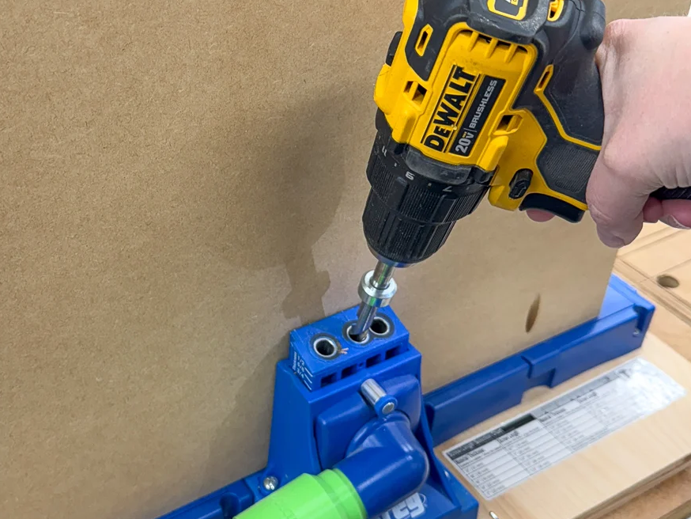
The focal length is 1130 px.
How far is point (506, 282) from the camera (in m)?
0.824
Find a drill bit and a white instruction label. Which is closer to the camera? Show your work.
Drill bit: pixel (373, 297), depth ≈ 70.0 cm
White instruction label: pixel (563, 426), depth ≈ 86.8 cm
Compare the depths: 70.0 < 86.8
Closer: drill bit
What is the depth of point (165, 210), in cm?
62.2
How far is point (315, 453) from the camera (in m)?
0.709
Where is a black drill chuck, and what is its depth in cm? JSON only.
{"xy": [413, 198], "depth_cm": 60.8}
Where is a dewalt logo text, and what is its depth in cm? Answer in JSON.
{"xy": [450, 108], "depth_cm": 56.8}
